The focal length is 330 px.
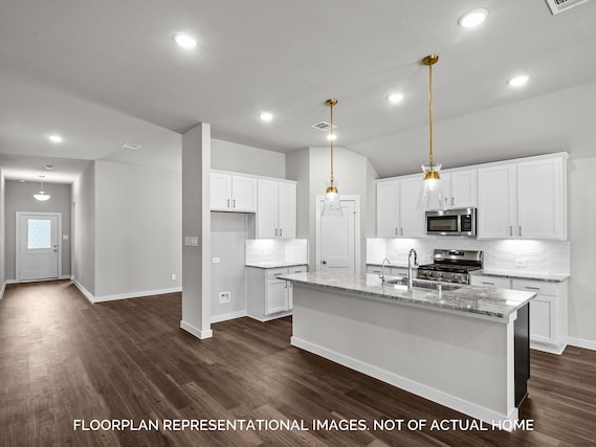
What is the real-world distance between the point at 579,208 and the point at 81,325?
7.22m

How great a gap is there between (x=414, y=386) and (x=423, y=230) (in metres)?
2.97

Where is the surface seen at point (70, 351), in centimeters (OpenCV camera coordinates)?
(-277, 156, 413)

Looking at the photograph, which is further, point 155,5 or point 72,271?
point 72,271

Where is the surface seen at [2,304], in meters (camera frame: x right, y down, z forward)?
(-5.89, 1.61, 6.78)

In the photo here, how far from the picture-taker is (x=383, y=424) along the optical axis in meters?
2.52

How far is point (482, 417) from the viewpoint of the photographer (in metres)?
2.54

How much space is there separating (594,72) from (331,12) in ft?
8.65

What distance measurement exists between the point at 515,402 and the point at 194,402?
2622 mm

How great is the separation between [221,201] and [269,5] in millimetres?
3173

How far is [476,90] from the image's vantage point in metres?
3.44

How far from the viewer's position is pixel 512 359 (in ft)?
8.16

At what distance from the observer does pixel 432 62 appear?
112 inches

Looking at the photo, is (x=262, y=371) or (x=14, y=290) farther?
(x=14, y=290)

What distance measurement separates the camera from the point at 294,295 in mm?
4204

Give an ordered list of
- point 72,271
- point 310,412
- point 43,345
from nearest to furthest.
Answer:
point 310,412 < point 43,345 < point 72,271

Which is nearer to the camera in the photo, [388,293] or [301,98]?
[388,293]

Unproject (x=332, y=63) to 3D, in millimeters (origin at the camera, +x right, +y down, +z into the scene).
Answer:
(306, -1406, 2929)

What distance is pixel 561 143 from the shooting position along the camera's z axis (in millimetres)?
4094

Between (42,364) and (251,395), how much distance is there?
250 centimetres

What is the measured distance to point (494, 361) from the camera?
2505mm

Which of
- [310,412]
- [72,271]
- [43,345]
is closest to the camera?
[310,412]

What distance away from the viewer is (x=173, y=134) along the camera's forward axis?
5.15 m
